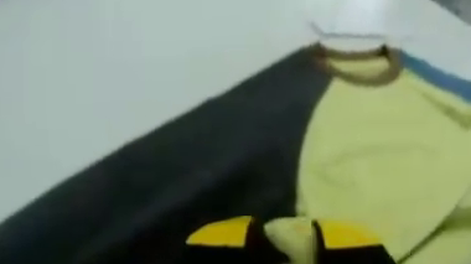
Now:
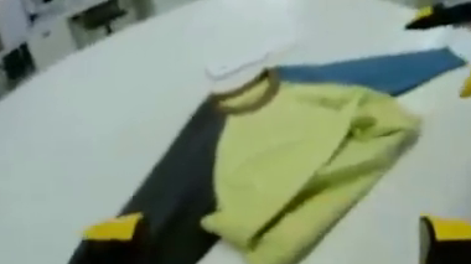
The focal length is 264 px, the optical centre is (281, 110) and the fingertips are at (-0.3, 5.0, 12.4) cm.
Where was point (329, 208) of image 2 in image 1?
[462, 253]
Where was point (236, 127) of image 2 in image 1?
[341, 96]
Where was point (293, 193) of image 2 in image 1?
[435, 223]
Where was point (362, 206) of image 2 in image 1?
out of view
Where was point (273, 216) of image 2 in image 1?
[412, 245]
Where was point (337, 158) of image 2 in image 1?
out of view
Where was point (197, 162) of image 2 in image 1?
[282, 120]
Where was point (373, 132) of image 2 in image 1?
out of view
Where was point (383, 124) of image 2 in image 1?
out of view
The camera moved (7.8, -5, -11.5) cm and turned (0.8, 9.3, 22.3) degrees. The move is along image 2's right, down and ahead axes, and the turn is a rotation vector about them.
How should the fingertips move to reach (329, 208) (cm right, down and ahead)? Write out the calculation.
Same point in image 1: (462, 253)
Lens distortion: too large to triangulate
Depth by eye ≈ 26.8 cm
Right of the camera ≈ 5.1 cm
Down from the camera ≈ 10.7 cm
Offset = (right, down, depth) - fingertips = (5.1, 10.7, 26.8) - (-0.3, 5.0, 12.4) = (5.4, 5.7, 14.4) cm
Between the fingers? no
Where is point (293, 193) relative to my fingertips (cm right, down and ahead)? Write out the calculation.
Same point in image 1: (435, 223)
Lens distortion: too large to triangulate
Depth by eye ≈ 26.4 cm
Right of the camera ≈ 1.2 cm
Down from the camera ≈ 8.7 cm
Offset = (right, down, depth) - fingertips = (1.2, 8.7, 26.4) - (-0.3, 5.0, 12.4) = (1.5, 3.7, 14.0) cm
Between the fingers? no
